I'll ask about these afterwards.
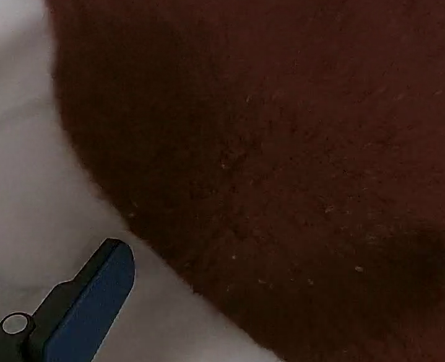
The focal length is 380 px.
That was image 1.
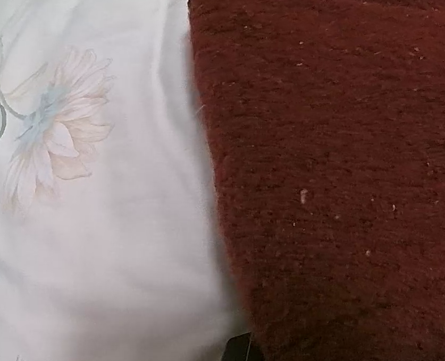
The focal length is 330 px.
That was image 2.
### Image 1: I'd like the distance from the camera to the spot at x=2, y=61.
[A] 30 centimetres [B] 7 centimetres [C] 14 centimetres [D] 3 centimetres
[C]

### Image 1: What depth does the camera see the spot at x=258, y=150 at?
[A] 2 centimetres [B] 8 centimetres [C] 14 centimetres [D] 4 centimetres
[C]

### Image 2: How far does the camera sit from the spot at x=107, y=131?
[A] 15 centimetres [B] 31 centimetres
[A]

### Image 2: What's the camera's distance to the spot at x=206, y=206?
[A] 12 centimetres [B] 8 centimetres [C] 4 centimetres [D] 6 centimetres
[A]

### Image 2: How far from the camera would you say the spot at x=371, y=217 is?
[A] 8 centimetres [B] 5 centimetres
[A]

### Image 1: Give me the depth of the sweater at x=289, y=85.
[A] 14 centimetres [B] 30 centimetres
[A]

